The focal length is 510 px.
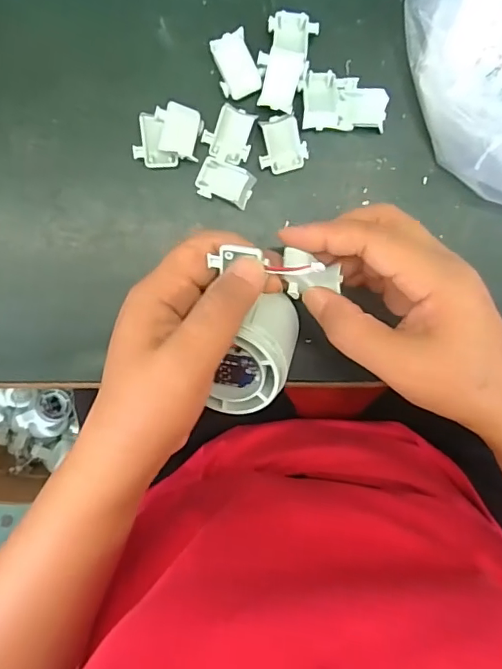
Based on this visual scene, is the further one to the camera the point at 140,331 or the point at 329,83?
the point at 329,83

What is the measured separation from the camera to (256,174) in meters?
0.318

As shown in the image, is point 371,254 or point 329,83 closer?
point 371,254

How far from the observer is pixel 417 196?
32.4 centimetres

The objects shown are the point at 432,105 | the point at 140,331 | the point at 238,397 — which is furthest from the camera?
the point at 432,105

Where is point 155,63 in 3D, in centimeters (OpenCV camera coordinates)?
(-5.8, -16.4, 31.0)

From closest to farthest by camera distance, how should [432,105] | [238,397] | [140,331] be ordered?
1. [140,331]
2. [238,397]
3. [432,105]

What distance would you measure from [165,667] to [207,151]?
0.866ft

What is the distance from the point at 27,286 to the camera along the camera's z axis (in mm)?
324

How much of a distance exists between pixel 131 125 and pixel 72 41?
0.061 meters

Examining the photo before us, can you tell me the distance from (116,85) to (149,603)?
0.281 metres

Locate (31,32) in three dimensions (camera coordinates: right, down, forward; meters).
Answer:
(-0.132, -0.182, 0.307)

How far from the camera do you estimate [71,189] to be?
31.6 cm

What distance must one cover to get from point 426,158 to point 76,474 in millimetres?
275

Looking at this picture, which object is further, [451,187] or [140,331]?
[451,187]

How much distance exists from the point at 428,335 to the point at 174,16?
241 mm

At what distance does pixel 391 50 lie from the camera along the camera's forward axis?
1.025 ft

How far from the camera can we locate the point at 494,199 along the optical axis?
312mm

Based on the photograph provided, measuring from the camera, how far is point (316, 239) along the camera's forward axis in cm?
25.2

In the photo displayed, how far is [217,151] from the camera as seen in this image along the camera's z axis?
311 millimetres

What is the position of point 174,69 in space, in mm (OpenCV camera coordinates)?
(-47, -161, 310)

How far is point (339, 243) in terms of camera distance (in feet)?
0.814

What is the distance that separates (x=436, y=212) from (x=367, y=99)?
81 millimetres
